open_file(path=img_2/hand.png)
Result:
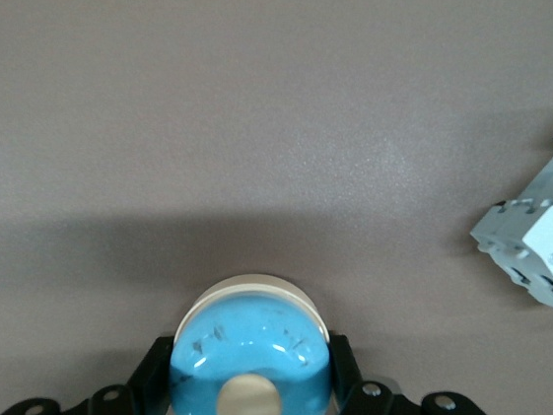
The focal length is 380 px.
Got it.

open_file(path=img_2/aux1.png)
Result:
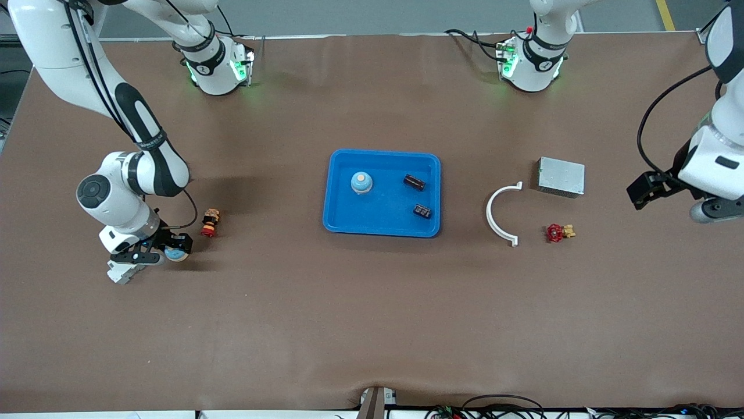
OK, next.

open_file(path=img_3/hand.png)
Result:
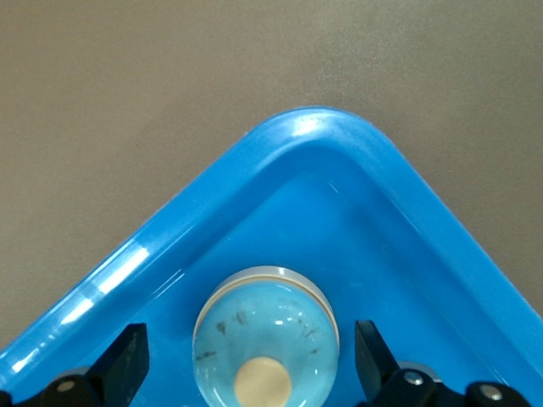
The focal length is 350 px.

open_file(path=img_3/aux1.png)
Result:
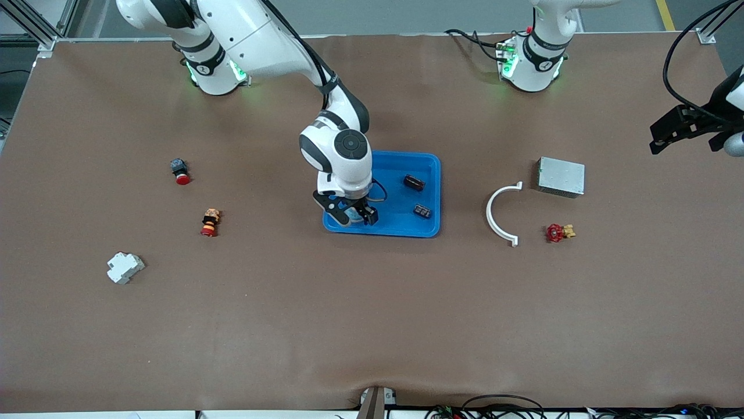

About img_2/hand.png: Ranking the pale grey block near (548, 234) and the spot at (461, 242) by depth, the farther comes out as the spot at (461, 242).
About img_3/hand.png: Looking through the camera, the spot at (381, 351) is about 12.2 cm away.
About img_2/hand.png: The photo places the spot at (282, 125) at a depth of 15.6 cm.
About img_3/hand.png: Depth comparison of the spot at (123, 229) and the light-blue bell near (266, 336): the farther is the spot at (123, 229).
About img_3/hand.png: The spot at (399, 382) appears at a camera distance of 10.3 cm.
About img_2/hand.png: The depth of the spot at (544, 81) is 15.5 cm.
